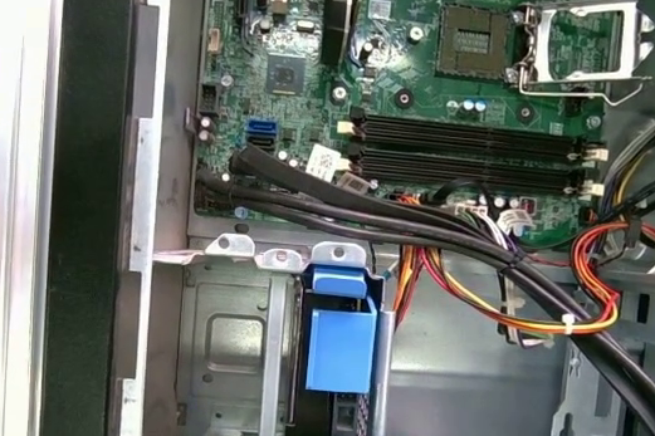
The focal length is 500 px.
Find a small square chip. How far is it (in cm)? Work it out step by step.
Pixel: (474, 33)
Endpoints: (440, 38), (507, 45)
Apparent size = √((507 - 440)² + (45 - 38)²) = 67 px
Real size ≈ 4.1 cm
Distance from the camera = focal length × real size / apparent size = 500 × 4.1 / 67 = 30.6 cm
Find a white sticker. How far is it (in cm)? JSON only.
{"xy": [323, 158], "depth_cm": 22.6}
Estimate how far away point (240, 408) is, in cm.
31.5
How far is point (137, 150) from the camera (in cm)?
14.3
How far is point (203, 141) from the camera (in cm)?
28.8
